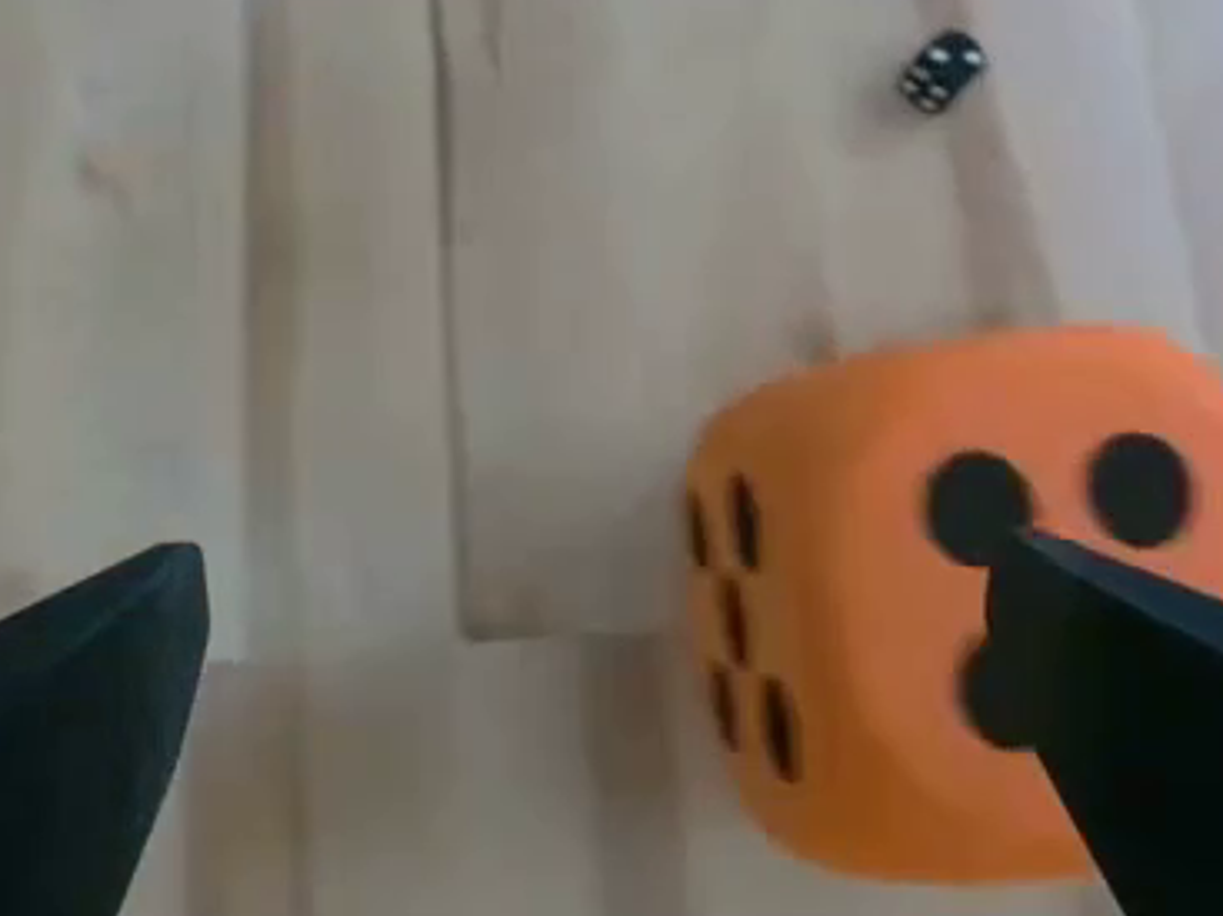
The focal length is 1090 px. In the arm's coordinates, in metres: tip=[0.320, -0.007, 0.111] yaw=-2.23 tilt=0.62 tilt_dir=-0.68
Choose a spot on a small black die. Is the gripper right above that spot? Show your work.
Small black die: pixel (944, 68)
Spot straight below the gripper: (563, 649)
Offset right in the picture ≈ 0.088 m
Offset up in the picture ≈ 0.129 m
Picture right, in the arm's axes = (cos(yaw), sin(yaw)) = (cos(-2.23), sin(-2.23)) = (-0.612, -0.790)
Picture up, in the arm's axes = (-sin(yaw), cos(yaw)) = (0.790, -0.612)
Move = offset right × picture right + offset up × picture up = 0.088 × (-0.612, -0.790) + 0.129 × (0.790, -0.612) = (0.048, -0.148) m
Target = tip + move = (0.320, -0.007) + (0.048, -0.148) = (0.368, -0.155) m
Length of the move = √(0.048² + (-0.148)²) = 0.156 m
Lined up (within 0.02 m)? 0.156 ≥ 0.02, so no
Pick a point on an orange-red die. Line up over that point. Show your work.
Orange-red die: pixel (1071, 431)
Spot straight below the gripper: (563, 649)
Offset right in the picture ≈ 0.072 m
Offset up in the picture ≈ 0.028 m
Picture right, in the arm's axes = (cos(yaw), sin(yaw)) = (cos(-2.23), sin(-2.23)) = (-0.612, -0.790)
Picture up, in the arm's axes = (-sin(yaw), cos(yaw)) = (0.790, -0.612)
Move = offset right × picture right + offset up × picture up = 0.072 × (-0.612, -0.790) + 0.028 × (0.790, -0.612) = (-0.022, -0.074) m
Target = tip + move = (0.320, -0.007) + (-0.022, -0.074) = (0.298, -0.081) m
Length of the move = √((-0.022)² + (-0.074)²) = 0.077 m
Already lined up (within 0.02 m)? 0.077 ≥ 0.02, so no
